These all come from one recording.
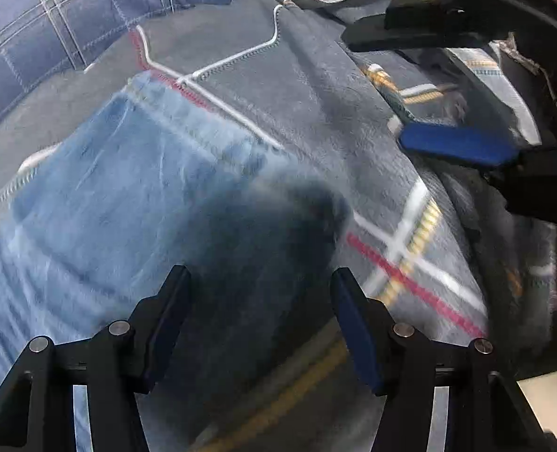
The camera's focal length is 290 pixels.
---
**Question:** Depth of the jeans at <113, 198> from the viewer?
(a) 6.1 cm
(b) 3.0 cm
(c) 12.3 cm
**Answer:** c

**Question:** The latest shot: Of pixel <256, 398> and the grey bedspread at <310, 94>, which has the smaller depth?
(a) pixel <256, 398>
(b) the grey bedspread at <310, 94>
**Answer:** a

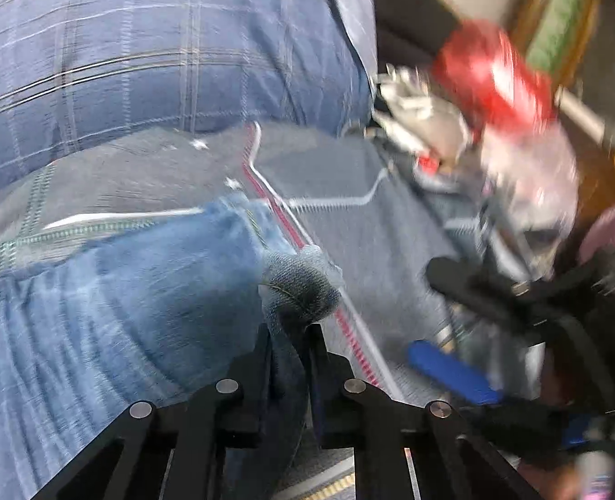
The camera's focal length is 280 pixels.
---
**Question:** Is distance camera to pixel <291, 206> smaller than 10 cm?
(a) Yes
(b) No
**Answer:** b

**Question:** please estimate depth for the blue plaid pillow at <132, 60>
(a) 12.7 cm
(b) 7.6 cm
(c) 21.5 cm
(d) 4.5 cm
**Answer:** c

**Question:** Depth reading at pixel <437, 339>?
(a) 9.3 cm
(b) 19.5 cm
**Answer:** b

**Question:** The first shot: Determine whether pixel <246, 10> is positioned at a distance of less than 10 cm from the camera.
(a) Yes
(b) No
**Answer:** b

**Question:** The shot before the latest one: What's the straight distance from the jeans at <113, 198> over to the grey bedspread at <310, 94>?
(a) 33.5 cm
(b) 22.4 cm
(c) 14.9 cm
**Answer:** c

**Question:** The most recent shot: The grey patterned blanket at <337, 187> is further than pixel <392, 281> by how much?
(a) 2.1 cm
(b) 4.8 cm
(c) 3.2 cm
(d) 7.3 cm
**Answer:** d

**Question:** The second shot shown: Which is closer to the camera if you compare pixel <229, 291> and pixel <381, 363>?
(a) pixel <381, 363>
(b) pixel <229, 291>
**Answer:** b

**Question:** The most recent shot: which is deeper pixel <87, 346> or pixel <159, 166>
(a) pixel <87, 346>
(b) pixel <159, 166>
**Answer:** b

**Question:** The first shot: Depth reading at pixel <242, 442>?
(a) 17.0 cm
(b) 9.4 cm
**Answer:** b

